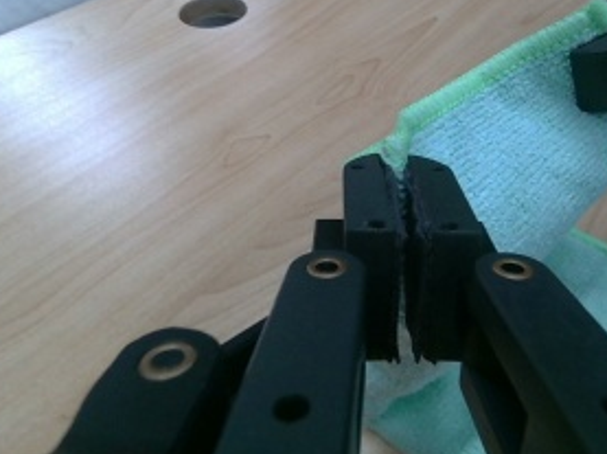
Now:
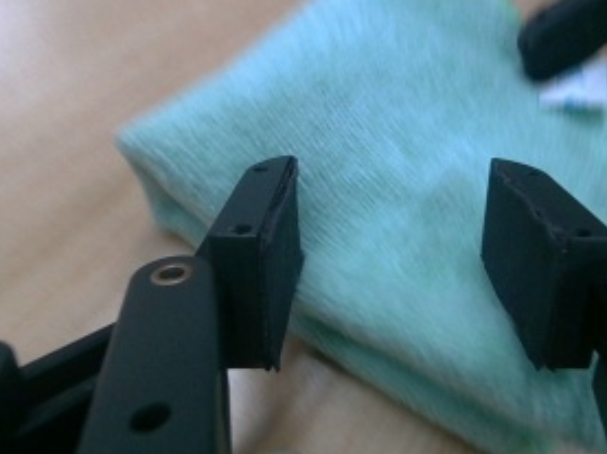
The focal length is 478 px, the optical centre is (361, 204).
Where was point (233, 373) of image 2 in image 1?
on the gripper
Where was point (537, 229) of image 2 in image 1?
on the gripper
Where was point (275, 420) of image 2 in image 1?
out of view
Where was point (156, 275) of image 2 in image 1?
on the gripper
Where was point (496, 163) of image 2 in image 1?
on the gripper
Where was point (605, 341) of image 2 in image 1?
on the gripper
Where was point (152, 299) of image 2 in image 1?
on the gripper
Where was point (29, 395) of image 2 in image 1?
on the gripper
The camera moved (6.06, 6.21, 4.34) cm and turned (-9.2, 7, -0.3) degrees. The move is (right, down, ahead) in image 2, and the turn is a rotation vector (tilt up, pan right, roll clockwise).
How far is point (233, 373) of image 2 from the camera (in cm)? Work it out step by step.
Match in image 1: it moves with the camera, so can't triangulate
Estimated depth ≈ 10.6 cm
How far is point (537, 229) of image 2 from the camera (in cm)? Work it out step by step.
Match in image 1: it moves with the camera, so can't triangulate
Estimated depth ≈ 7.7 cm
